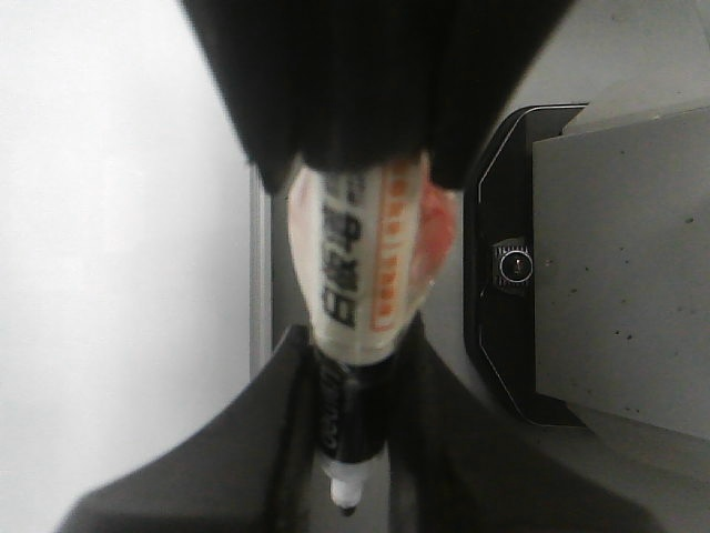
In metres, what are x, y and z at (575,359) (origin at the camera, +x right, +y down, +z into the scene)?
(0.282, 0.151, 0.703)

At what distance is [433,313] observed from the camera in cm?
104.2

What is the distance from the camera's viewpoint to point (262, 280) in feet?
1.25

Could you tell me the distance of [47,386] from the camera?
0.27m

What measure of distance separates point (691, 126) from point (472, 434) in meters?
0.55

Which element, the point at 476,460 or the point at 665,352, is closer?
the point at 476,460

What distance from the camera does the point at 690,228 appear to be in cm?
51.2

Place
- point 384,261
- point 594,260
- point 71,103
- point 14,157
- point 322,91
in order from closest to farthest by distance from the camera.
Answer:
point 322,91 < point 384,261 < point 14,157 < point 71,103 < point 594,260

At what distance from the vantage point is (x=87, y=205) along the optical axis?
0.947 feet

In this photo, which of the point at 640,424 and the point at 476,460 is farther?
the point at 640,424

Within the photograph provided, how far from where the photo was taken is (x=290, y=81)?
63mm

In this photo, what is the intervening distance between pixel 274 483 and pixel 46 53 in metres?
0.28

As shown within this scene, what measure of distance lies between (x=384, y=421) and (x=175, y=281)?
24.8cm

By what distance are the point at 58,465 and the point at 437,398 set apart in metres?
0.26

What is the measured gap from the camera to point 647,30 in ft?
3.42

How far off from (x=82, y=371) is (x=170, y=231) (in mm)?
90

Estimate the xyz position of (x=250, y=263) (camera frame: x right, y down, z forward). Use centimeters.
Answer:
(-7.3, 1.5, 37.4)

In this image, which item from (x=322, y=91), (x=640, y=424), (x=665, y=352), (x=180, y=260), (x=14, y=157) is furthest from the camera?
(x=640, y=424)

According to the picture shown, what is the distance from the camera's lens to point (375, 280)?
89 millimetres

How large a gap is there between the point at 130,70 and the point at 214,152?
0.07 meters

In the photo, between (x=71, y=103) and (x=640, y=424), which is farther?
(x=640, y=424)

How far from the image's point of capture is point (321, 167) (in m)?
0.08

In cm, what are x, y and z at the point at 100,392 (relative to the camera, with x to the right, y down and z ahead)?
(-13.6, 8.0, 29.2)
